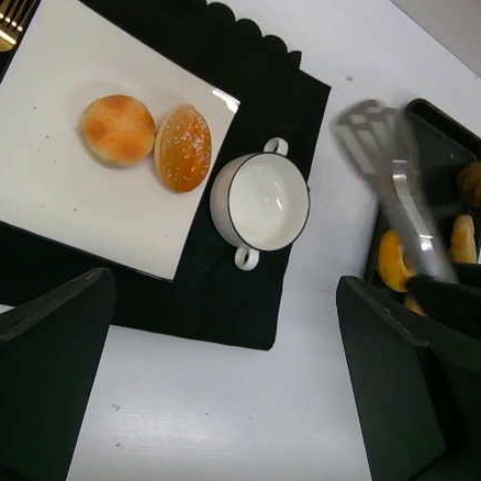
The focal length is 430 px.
[request] If the picture were mirrored vertically, on which side of the metal utensil @ <10, 20> would the golden-brown round bread roll @ <116, 126> show up, left or right?
A) right
B) left
[reply] A
[request] With image x growing to the right, if the target is the golden-brown round bread roll @ <116, 126> and the gripper is at the metal utensil @ <10, 20>, is the error (target x minus gripper x) negative or positive?
A) positive
B) negative
[reply] A
[request] If you index the photo as a matrix with rows counted from the top, does the metal utensil @ <10, 20> sit in an earlier row than the golden-brown round bread roll @ <116, 126>?
A) yes
B) no
[reply] A
